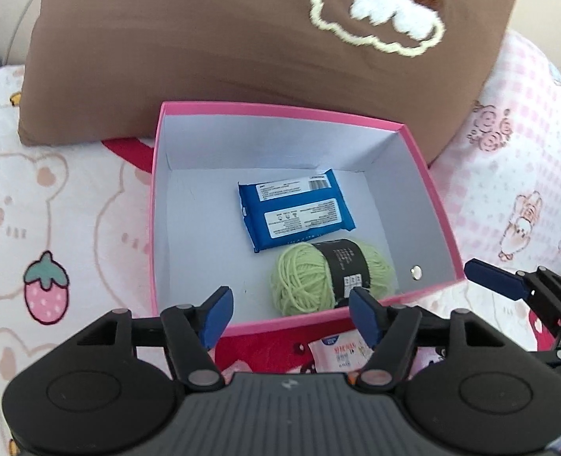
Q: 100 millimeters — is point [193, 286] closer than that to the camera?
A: No.
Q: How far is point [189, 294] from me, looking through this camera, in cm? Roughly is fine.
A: Around 28 centimeters.
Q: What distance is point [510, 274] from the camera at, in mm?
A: Around 175 millimeters.
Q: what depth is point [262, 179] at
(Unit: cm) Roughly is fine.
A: Around 36 centimeters.
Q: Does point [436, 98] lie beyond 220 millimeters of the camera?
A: Yes.
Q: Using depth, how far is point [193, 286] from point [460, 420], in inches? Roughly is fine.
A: Around 11 inches.
